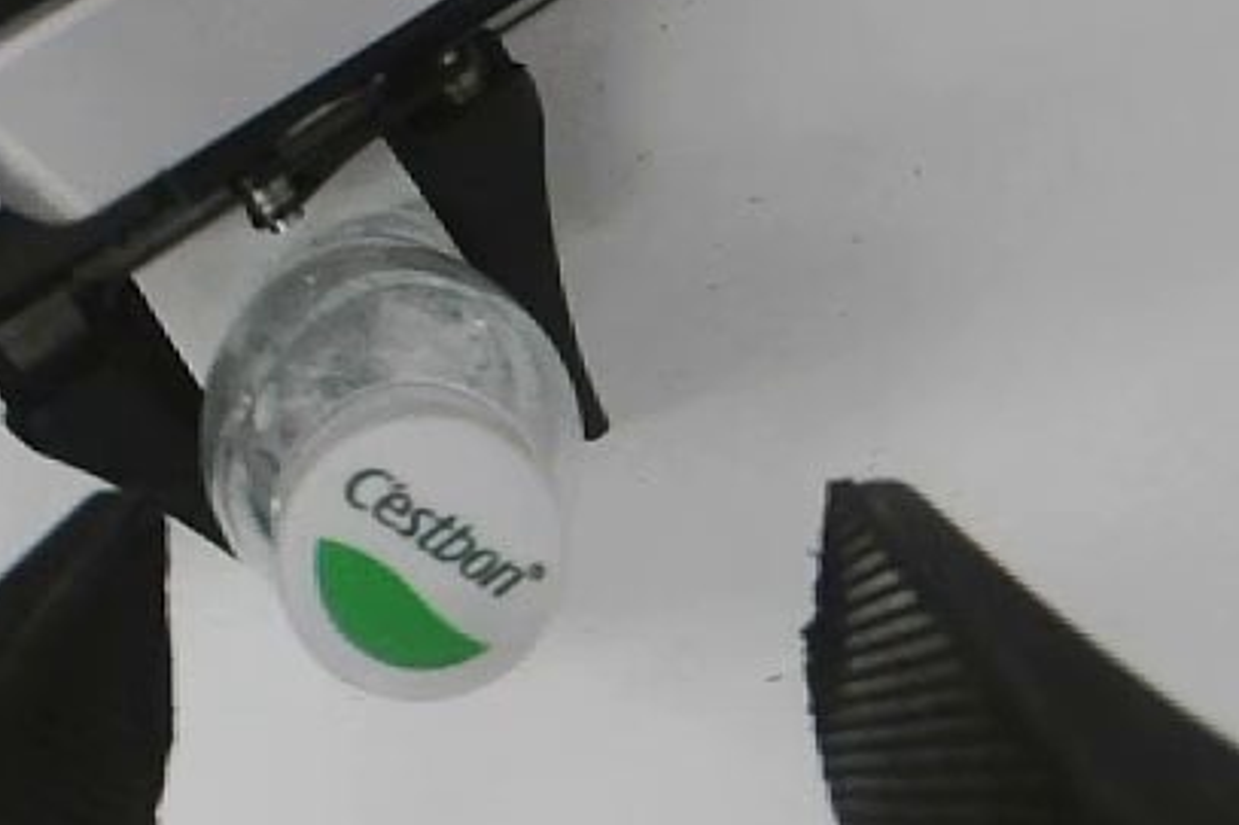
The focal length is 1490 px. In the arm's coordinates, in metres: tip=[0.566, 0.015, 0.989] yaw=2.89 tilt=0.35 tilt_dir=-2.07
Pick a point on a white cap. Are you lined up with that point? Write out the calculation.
White cap: at (421, 531)
Spot straight below the gripper: (469, 499)
Offset right in the image ≈ -0.006 m
Offset up in the image ≈ -0.002 m
Image right, in the arm's axes = (cos(yaw), sin(yaw)) = (cos(2.89), sin(2.89)) = (-0.969, 0.249)
Image up, in the arm's axes = (-sin(yaw), cos(yaw)) = (-0.249, -0.969)
Move = offset right × image right + offset up × image up = -0.006 × (-0.969, 0.249) + (-0.002) × (-0.249, -0.969) = (0.006, 0.000) m
Target = tip + move = (0.566, 0.015) + (0.006, 0.000) = (0.572, 0.015) m
Distance to move = √(0.006² + 0.000²) = 0.006 m
Lined up (within 0.02 m)? 0.006 < 0.02, so yes
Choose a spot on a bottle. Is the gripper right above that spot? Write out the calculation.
Bottle: at (385, 439)
Spot straight below the gripper: (469, 499)
Offset right in the image ≈ -0.009 m
Offset up in the image ≈ 0.007 m
Image right, in the arm's axes = (cos(yaw), sin(yaw)) = (cos(2.89), sin(2.89)) = (-0.969, 0.249)
Image up, in the arm's axes = (-sin(yaw), cos(yaw)) = (-0.249, -0.969)
Move = offset right × image right + offset up × image up = -0.009 × (-0.969, 0.249) + 0.007 × (-0.249, -0.969) = (0.007, -0.009) m
Target = tip + move = (0.566, 0.015) + (0.007, -0.009) = (0.573, 0.006) m
Distance to move = √(0.007² + (-0.009)²) = 0.011 m
Lined up (within 0.02 m)? 0.011 < 0.02, so yes
